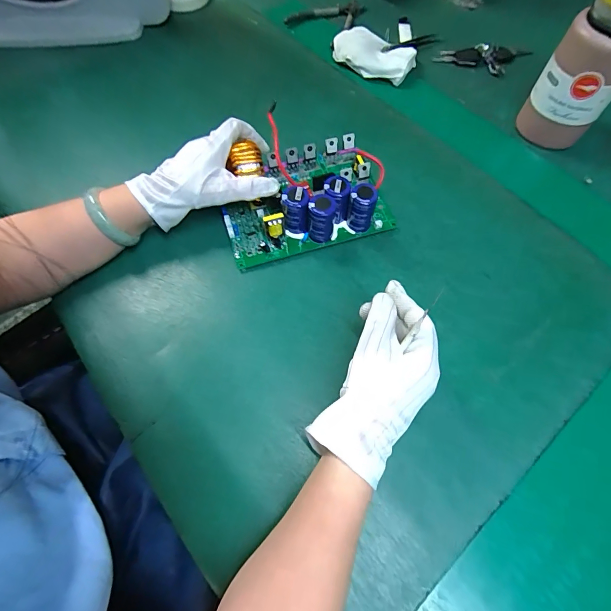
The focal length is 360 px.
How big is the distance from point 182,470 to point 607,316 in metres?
0.465

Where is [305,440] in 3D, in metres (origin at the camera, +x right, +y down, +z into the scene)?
(0.000, 0.127, 0.339)

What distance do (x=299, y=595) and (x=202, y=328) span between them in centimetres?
24.2

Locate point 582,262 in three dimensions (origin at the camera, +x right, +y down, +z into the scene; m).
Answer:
(0.323, -0.050, 0.421)

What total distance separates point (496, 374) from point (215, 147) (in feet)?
1.237

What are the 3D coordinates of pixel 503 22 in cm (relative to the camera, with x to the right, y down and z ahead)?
(34.8, -49.8, 63.6)

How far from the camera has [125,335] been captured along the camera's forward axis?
0.377 meters

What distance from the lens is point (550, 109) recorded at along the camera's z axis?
464 millimetres

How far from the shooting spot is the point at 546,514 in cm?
31.4

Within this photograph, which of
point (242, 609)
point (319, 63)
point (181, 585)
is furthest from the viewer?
point (319, 63)

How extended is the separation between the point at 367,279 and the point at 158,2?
571 mm

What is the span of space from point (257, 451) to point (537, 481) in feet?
0.832

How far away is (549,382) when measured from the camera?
1.190 feet

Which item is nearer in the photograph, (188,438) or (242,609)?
(242,609)

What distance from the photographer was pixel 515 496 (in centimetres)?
32.0

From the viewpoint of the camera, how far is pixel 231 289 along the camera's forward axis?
0.403 meters

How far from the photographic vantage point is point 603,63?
40.0 cm

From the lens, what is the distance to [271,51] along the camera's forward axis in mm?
587

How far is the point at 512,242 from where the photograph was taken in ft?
1.408

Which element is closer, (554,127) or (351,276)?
(351,276)

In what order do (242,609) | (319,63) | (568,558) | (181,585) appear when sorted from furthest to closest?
1. (319,63)
2. (181,585)
3. (568,558)
4. (242,609)

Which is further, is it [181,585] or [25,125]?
[25,125]

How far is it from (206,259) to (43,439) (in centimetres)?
23.0
